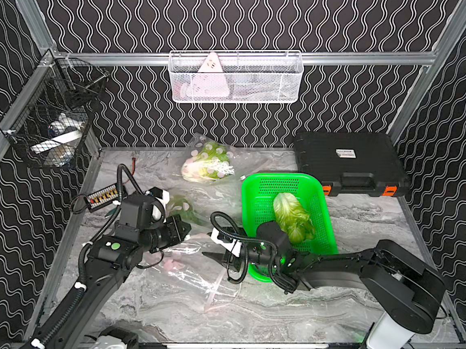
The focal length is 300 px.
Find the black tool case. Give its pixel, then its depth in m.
(345, 163), 1.104 m
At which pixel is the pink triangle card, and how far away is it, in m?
(210, 81), 0.881 m
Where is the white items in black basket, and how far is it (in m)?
(64, 133), 0.765 m
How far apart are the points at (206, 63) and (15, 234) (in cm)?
70.8
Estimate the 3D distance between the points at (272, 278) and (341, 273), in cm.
18.8
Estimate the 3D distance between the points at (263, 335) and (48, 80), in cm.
93.9
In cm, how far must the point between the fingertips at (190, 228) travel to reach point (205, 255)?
8.2
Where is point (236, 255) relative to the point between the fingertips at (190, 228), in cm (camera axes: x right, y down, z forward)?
11.9, 5.9, -6.1
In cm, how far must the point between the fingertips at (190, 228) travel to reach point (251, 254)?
17.6
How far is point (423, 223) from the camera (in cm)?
103.8
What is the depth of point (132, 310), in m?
0.843
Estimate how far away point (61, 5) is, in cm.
85.0
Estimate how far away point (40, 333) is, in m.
0.432
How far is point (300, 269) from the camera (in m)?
0.647
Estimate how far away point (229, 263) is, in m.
0.736
